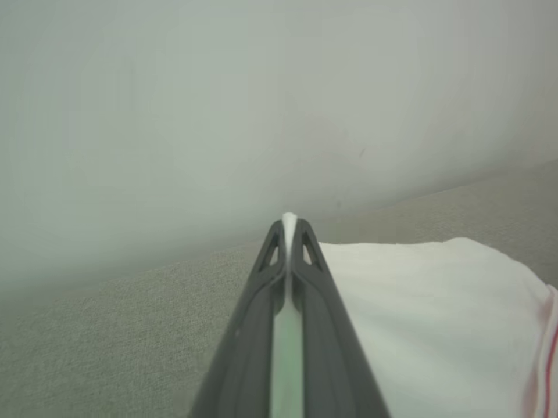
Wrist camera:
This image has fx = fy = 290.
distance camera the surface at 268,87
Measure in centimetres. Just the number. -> 32.1
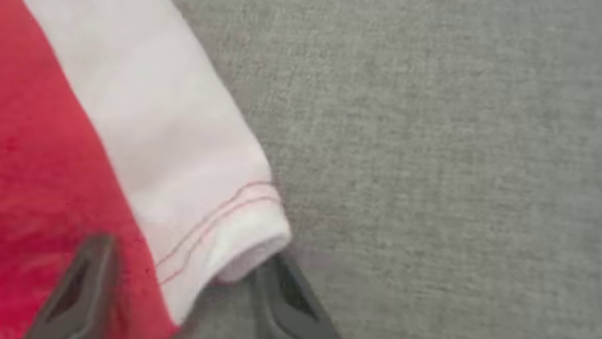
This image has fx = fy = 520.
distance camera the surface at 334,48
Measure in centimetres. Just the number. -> 13.2
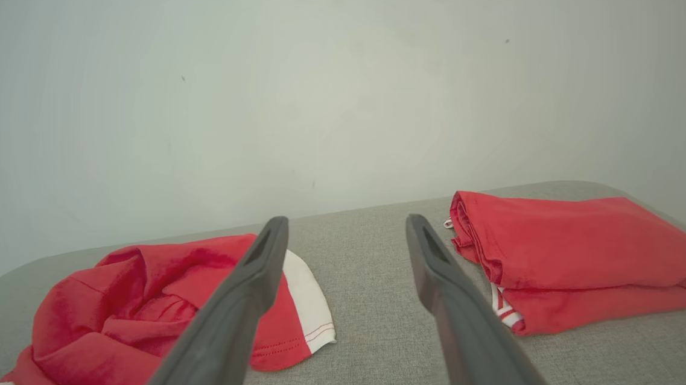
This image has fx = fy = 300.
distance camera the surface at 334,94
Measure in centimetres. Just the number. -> 55.5
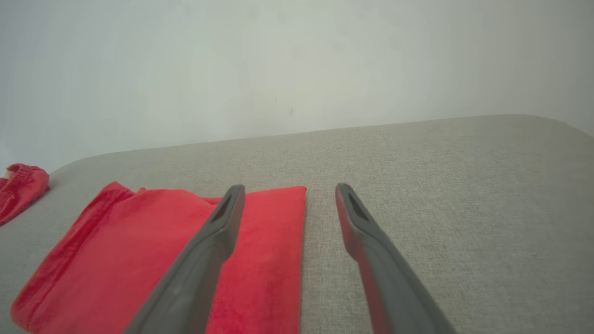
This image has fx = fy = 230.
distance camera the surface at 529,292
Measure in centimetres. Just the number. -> 14.5
